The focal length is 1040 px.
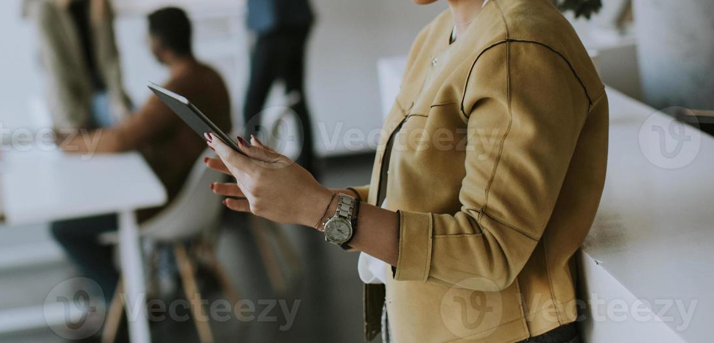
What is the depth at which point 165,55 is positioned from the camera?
3784 millimetres

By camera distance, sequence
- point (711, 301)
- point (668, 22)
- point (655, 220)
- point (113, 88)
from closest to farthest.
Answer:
point (711, 301), point (655, 220), point (668, 22), point (113, 88)

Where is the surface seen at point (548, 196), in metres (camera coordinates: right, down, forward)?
(0.22, 0.03, 1.24)

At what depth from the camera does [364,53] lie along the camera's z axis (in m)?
6.28

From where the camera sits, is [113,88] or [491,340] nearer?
[491,340]

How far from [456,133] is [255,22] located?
13.8ft

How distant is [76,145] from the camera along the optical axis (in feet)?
12.8

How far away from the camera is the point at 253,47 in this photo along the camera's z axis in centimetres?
561

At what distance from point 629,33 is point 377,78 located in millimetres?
2045

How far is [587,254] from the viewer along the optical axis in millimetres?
1448

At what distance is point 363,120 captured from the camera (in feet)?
20.9

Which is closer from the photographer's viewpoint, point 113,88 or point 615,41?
point 615,41

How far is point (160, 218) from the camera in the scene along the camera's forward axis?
12.2ft

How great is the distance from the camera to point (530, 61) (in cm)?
125

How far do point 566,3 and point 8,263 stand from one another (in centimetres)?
299

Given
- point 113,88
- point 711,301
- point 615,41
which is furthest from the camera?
point 113,88

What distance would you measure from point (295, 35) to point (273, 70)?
220 millimetres

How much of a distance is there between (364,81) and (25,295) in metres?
2.65

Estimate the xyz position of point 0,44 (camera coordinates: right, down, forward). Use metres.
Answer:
(-2.09, -0.74, 5.92)

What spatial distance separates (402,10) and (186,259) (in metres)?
2.86

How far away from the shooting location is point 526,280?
1.42m

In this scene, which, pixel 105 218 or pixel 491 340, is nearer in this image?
pixel 491 340

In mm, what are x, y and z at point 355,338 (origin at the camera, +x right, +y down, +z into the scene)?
(-8, 578, 3665)
